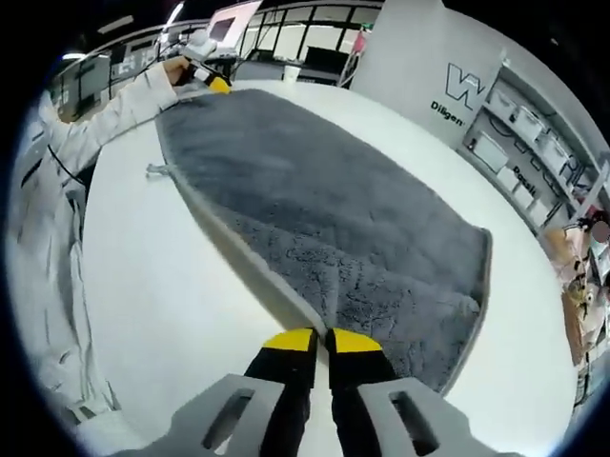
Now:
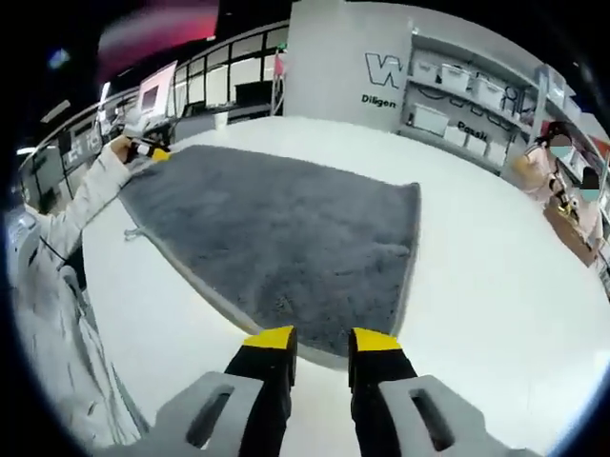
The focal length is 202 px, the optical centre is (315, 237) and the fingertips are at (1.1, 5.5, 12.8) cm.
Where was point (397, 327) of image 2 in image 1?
[449, 386]
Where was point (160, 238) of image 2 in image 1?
[193, 188]
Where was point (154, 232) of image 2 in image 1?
[187, 177]
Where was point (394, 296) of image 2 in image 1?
[454, 353]
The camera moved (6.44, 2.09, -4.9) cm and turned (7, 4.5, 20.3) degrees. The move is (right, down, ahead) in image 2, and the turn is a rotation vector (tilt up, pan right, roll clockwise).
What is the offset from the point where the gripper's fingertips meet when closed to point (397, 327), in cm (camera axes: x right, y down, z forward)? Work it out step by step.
Match in image 1: (449, 386)
Lens distortion: too large to triangulate
Depth ≈ 15.1 cm
Right of the camera ≈ 7.1 cm
Down from the camera ≈ 7.8 cm
From the fingertips = (right, down, depth) - fingertips = (7.1, 7.8, 15.1) - (1.1, 5.5, 12.8) = (6.0, 2.3, 2.3) cm
Between the fingers? no
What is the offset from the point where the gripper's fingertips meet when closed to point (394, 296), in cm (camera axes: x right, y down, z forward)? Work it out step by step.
Match in image 1: (454, 353)
Lens distortion: too large to triangulate
Depth ≈ 17.3 cm
Right of the camera ≈ 7.3 cm
Down from the camera ≈ 5.6 cm
From the fingertips = (right, down, depth) - fingertips = (7.3, 5.6, 17.3) - (1.1, 5.5, 12.8) = (6.2, 0.1, 4.5) cm
Between the fingers? no
